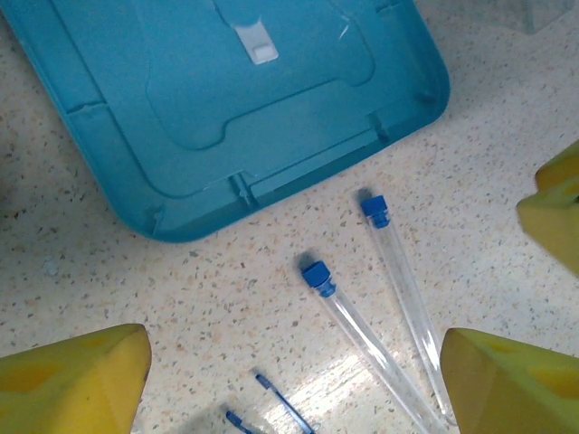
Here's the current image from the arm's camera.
Prompt: Drawing a vertical line through the lid @ <205, 108>, how many of the blue cap @ <374, 208> and the lid @ <205, 108> lie strictly to its left in the picture: none or one?
Response: None.

Prompt: If the lid @ <205, 108> and the blue cap @ <374, 208> were both pushed leftward across the camera's view, which of the blue cap @ <374, 208> or the lid @ <205, 108> would be in the lead?
Response: The lid.

